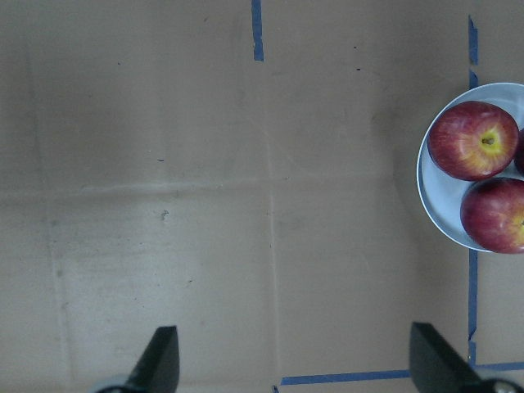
Judged from the camera's view, is the sentence 'the apple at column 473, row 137 is not on the gripper's left' false or true?
A. false
B. true
B

If the apple were slid straight up to the top edge of the photo, would it still be in the right half?
A. no
B. yes
B

